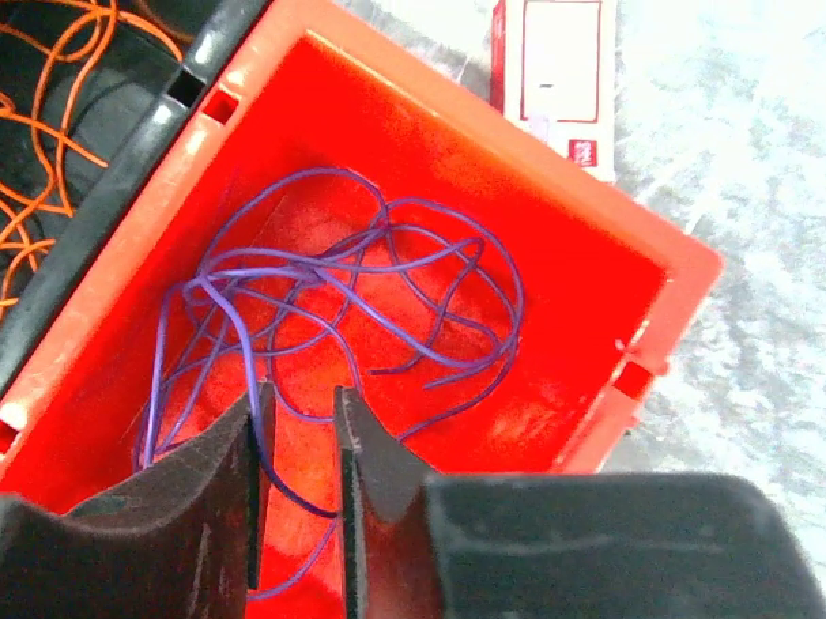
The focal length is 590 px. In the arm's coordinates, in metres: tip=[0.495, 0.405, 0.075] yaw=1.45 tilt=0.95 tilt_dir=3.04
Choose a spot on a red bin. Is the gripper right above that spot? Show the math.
Red bin: pixel (583, 286)
Spot straight below the gripper: (315, 390)
Offset right in the picture ≈ 0.073 m
Offset up in the picture ≈ 0.030 m
Picture right, in the arm's axes = (cos(yaw), sin(yaw)) = (cos(1.45), sin(1.45)) = (0.121, 0.993)
Picture up, in the arm's axes = (-sin(yaw), cos(yaw)) = (-0.993, 0.121)
Move = offset right · picture right + offset up · picture up = 0.073 · (0.121, 0.993) + 0.030 · (-0.993, 0.121) = (-0.021, 0.076) m
Target = tip + move = (0.495, 0.405) + (-0.021, 0.076) = (0.474, 0.481) m
Distance to move = √((-0.021)² + 0.076²) = 0.079 m
Lined up (within 0.02 m)? 0.079 ≥ 0.02, so no
